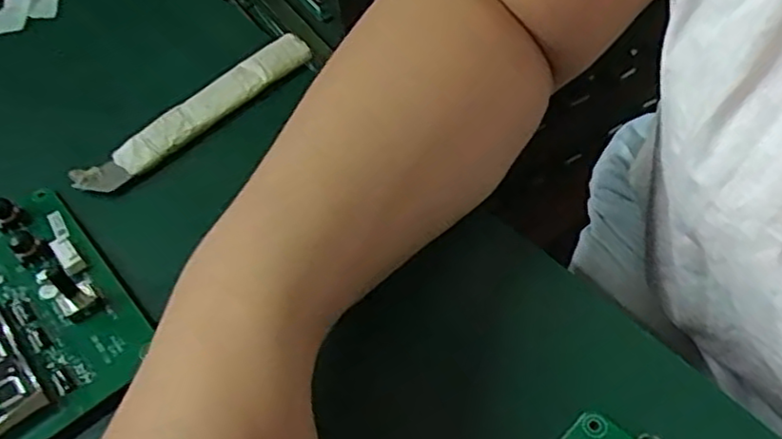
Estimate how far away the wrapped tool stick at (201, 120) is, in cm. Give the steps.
Endpoints: (79, 189), (305, 44)
Real size: about 13.5 cm
Size in the image = sqrt((305 - 79)^2 + (189 - 44)^2) = 269 px
Focal length: about 680 px
Distance from the camera = focal length * real size / size in the image = 680 * 13.5 / 269 = 34.1 cm
